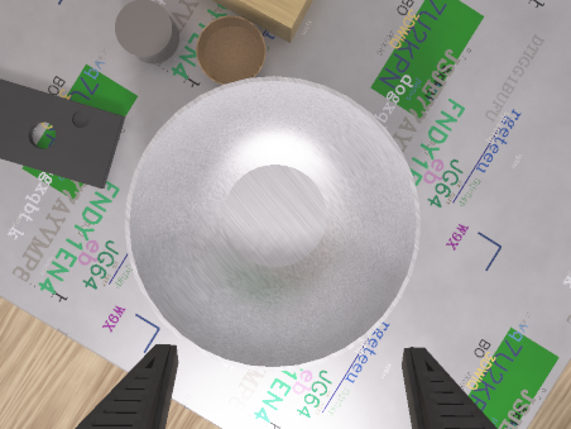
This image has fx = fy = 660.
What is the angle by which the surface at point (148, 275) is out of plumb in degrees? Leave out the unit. 13
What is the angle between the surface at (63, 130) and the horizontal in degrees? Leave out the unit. 0
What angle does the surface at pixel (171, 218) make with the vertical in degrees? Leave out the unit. 39
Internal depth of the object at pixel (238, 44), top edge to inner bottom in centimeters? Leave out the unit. 1.9
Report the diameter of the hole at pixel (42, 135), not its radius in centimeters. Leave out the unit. 2.1
